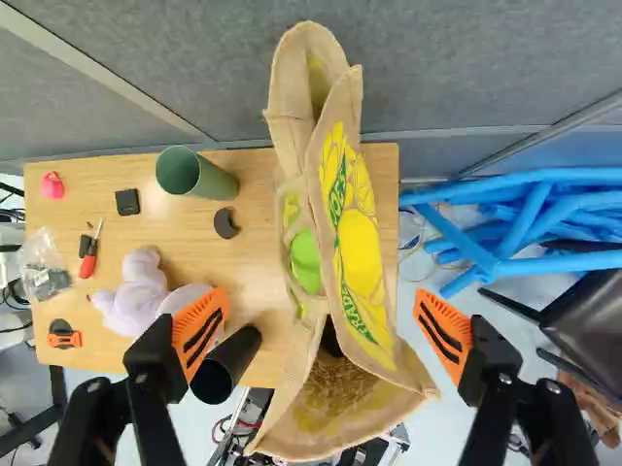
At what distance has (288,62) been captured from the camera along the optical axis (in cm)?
28.1

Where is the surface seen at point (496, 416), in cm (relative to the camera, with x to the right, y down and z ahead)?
(7.0, 6.8, 8.7)

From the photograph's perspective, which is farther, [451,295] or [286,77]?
[451,295]

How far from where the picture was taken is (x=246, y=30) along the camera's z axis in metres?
0.274

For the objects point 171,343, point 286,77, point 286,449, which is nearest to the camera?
point 171,343

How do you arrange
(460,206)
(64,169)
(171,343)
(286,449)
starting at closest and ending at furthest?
(171,343), (286,449), (64,169), (460,206)

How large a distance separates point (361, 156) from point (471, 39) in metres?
0.222

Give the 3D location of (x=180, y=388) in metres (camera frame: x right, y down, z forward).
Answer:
(-0.071, 0.077, 0.118)

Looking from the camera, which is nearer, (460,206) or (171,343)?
(171,343)

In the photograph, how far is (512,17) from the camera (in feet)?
0.816

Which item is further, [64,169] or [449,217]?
[449,217]

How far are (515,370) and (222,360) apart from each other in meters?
0.447

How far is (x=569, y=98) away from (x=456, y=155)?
1.158 ft

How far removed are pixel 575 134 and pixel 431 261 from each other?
0.769 meters

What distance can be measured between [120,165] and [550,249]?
1795 mm

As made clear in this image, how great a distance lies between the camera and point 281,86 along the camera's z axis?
0.278 m

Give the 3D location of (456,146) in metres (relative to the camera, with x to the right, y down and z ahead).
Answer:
(0.404, -0.279, 0.668)

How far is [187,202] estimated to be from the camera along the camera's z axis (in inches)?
23.49

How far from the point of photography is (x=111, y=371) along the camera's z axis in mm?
648

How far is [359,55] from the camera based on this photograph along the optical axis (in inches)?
12.48

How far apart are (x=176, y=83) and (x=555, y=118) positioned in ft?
2.511

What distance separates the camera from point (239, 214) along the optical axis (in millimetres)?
582

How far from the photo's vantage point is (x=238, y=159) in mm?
573
